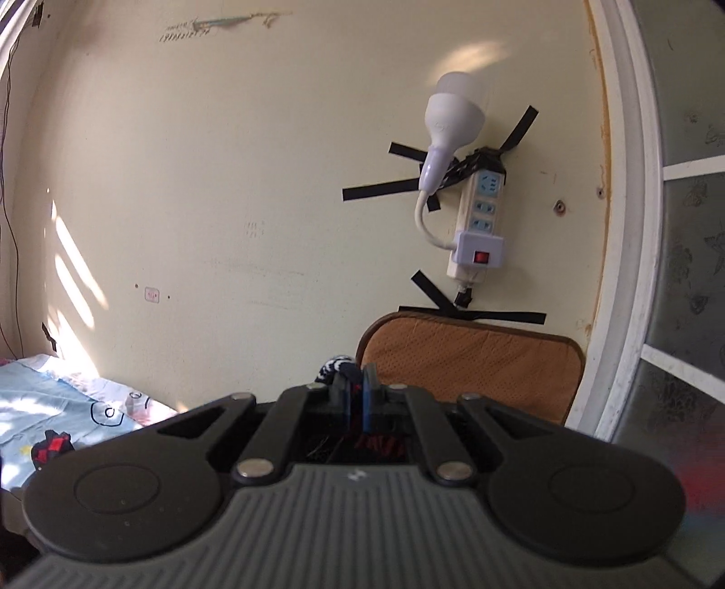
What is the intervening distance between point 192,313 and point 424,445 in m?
0.449

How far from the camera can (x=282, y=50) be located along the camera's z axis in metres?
0.369

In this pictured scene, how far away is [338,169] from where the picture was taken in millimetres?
399

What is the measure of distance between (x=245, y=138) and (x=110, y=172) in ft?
0.808

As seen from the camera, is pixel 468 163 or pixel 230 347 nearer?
pixel 468 163

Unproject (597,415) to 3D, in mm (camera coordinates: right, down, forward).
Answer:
(375, 189, 411)

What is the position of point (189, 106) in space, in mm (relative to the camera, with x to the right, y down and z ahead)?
(-243, -270, 385)

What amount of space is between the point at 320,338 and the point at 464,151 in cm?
30.1

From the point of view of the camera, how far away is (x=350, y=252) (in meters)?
0.416

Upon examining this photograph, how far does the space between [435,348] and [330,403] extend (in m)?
0.330

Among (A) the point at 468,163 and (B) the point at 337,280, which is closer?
(A) the point at 468,163

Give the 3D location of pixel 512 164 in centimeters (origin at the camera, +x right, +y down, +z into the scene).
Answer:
(19.9, -17.0, 38.7)

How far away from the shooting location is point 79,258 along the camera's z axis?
1.407 ft

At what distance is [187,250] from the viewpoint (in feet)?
1.384

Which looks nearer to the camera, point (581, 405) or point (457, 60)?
point (457, 60)

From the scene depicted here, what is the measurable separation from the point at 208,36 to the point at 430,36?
33.1cm

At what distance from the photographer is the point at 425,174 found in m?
0.337

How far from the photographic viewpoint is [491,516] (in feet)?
0.142

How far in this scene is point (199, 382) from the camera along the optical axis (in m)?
0.457

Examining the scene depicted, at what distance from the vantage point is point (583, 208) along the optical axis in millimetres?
395

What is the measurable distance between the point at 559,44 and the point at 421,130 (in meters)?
0.300
